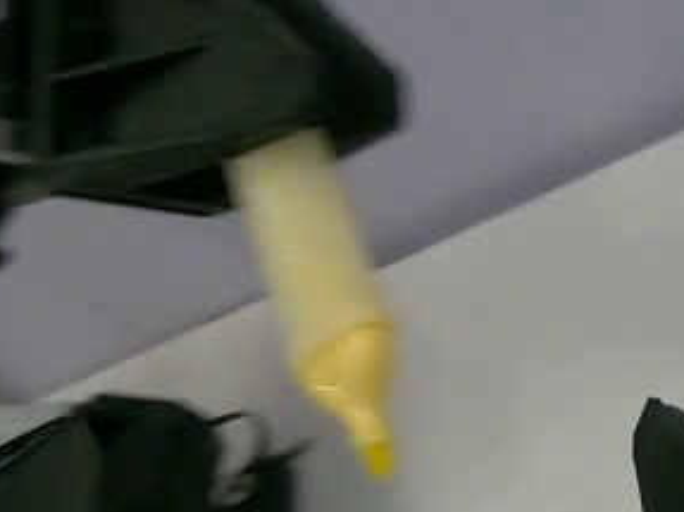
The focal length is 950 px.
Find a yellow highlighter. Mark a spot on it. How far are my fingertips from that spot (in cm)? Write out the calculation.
Where the fingertips would meet: at (364, 431), depth ≈ 14.9 cm
Yellow highlighter: at (284, 184), depth ≈ 19.0 cm
Forward = object depth - fingertip depth = 19.0 - 14.9 = 4.1 cm
Right of the fingertips ≈ -1.8 cm
Down from the fingertips ≈ -4.4 cm
Straight-line distance = √(forward² + right² + down²) = √(4.1² + (-1.8)² + (-4.4)²) = 6.3 cm
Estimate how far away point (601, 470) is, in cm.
48.7
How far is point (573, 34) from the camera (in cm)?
64.3
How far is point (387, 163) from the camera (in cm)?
69.4
